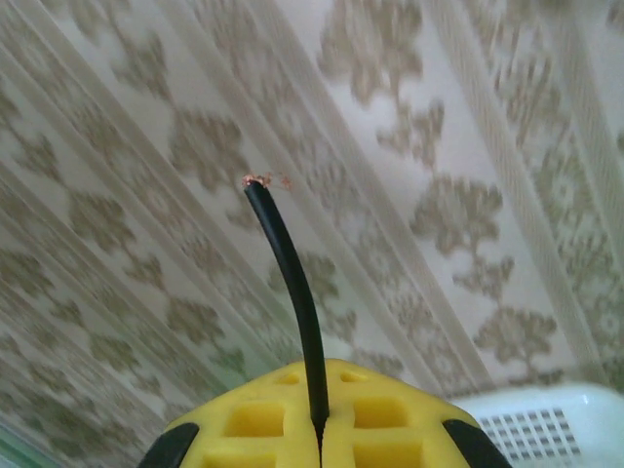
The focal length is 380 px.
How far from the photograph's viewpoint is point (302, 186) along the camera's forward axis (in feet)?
0.965

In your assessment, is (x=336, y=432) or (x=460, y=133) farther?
(x=460, y=133)

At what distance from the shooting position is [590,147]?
0.242m

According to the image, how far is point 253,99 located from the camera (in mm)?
265

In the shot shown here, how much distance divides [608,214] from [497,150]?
9.4 cm

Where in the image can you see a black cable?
(292, 282)

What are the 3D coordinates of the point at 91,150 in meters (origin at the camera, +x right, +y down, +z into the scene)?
(-0.184, -0.068, 0.311)

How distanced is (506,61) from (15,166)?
397 millimetres

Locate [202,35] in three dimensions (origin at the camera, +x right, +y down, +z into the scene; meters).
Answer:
(-0.074, -0.130, 0.248)

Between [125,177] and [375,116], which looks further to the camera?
[125,177]

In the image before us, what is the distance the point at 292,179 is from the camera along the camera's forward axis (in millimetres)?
293

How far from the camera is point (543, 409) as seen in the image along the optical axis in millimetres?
332

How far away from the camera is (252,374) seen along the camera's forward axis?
0.431 m

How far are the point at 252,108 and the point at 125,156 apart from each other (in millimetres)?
120

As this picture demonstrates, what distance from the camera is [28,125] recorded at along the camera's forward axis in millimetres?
308

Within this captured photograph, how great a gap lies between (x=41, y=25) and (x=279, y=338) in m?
0.323

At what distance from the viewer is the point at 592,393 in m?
0.310

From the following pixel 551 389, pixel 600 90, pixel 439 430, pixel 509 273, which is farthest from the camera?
pixel 551 389
